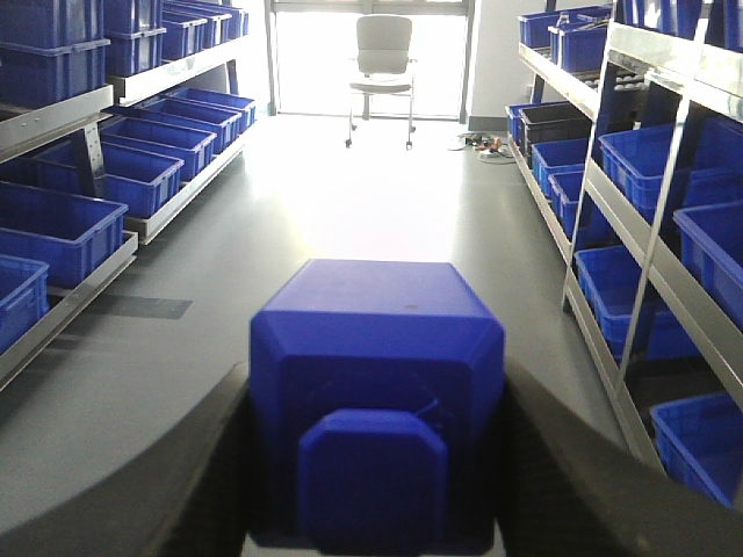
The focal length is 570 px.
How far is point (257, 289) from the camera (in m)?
2.232
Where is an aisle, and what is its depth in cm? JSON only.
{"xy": [300, 197], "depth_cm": 321.2}
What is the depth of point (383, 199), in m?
3.223
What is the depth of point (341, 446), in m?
0.085
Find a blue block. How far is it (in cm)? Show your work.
Position in the image: (383, 335)
Edge pixels: (252, 395), (500, 395)
Span in pixels = 500 - 252 = 248 px
Actual span: about 4.2 cm
Distance = focal length * actual span / span in pixels = 570 * 4.2 / 248 = 9.7 cm
